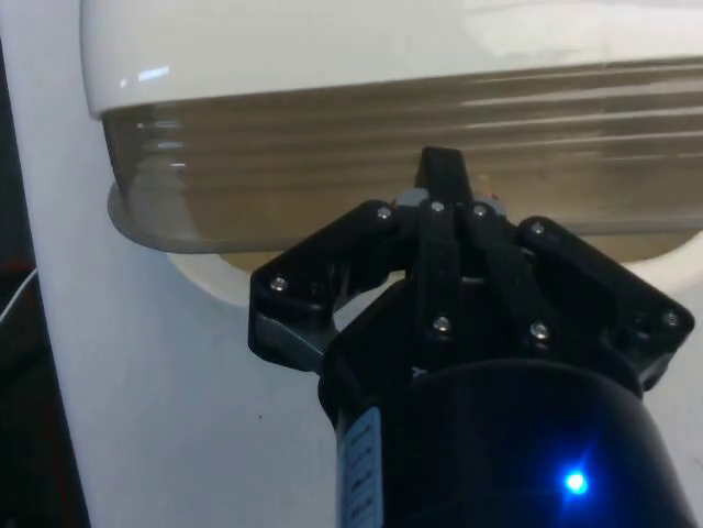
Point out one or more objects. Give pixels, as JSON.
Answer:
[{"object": "ribbed lid", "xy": [363, 164]}]

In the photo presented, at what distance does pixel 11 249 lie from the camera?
59.64 inches

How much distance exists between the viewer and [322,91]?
243 millimetres

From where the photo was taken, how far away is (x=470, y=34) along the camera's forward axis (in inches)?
9.12

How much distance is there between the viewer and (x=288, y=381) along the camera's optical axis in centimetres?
56.9

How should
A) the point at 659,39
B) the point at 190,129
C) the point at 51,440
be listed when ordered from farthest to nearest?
the point at 51,440 > the point at 190,129 > the point at 659,39

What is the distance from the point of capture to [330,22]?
23.7cm

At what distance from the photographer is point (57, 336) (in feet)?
1.942

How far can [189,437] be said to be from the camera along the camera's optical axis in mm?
597

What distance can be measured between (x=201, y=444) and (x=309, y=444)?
98 millimetres

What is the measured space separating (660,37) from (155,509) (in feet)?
1.873

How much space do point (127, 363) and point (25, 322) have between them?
911 millimetres

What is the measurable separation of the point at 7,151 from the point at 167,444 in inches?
43.61

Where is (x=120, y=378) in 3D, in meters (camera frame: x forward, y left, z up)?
(0.593, 0.206, -0.091)

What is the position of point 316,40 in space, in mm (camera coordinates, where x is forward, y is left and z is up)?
(239, 13, 84)

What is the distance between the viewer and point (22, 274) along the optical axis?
60.02 inches

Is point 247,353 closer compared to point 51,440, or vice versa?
point 247,353

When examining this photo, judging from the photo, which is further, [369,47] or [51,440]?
[51,440]
